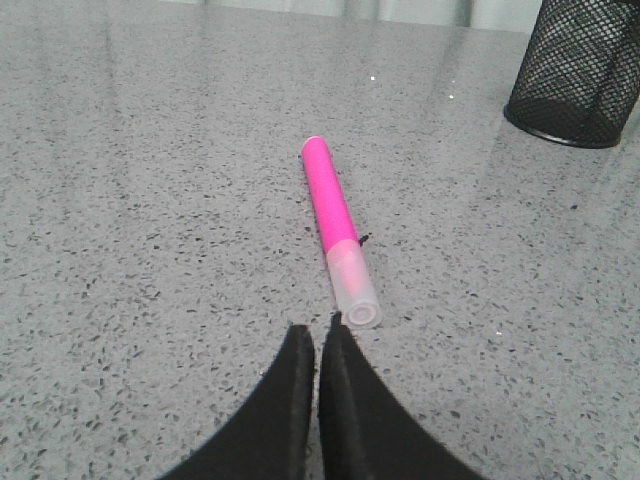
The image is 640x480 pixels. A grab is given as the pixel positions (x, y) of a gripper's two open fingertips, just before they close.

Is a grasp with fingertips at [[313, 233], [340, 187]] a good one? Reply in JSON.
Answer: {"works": false, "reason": "too_narrow"}

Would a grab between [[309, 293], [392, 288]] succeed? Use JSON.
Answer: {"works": false, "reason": "off_balance"}

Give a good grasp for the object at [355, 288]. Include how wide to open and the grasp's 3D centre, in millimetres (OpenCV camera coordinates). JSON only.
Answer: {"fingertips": [[291, 217], [367, 216]], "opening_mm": 37, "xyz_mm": [4, -1, 233]}

